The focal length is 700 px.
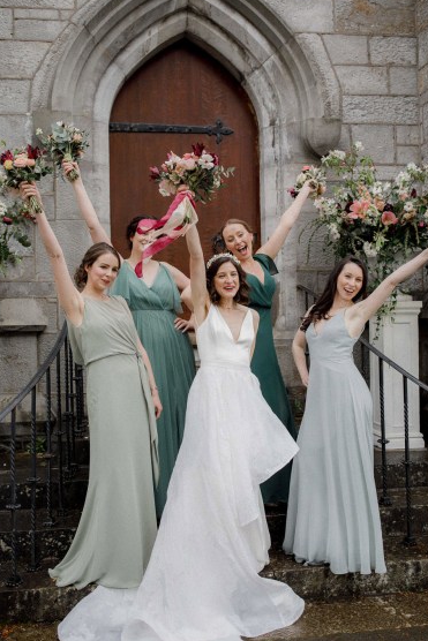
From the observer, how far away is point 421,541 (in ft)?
13.1

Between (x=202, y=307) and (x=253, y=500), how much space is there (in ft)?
3.27

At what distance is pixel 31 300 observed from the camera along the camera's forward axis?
539cm

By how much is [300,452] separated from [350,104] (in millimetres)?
3348

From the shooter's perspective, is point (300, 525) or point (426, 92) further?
point (426, 92)

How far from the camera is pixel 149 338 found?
13.1 feet

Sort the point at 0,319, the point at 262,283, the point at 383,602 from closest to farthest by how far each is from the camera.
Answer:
the point at 383,602 < the point at 262,283 < the point at 0,319

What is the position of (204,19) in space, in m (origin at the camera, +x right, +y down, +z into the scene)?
(-0.08, -2.55, 5.90)

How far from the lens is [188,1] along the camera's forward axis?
5817mm

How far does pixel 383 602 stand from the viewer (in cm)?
355

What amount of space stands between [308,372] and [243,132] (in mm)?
2720

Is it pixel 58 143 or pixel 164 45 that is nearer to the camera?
pixel 58 143

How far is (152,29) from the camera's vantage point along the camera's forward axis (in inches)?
230

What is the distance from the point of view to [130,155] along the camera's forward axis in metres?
5.93

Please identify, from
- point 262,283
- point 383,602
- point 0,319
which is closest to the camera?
point 383,602

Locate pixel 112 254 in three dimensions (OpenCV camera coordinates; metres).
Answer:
(-0.51, -0.33, 3.52)

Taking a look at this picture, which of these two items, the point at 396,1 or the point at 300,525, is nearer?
the point at 300,525

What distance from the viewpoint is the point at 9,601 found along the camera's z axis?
3324 mm

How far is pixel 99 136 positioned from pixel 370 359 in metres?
2.81

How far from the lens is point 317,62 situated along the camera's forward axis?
5.80m

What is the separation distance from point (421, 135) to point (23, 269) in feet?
11.4

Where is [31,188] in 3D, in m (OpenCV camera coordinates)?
(-0.88, -0.64, 3.39)

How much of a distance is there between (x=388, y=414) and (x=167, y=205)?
251 cm
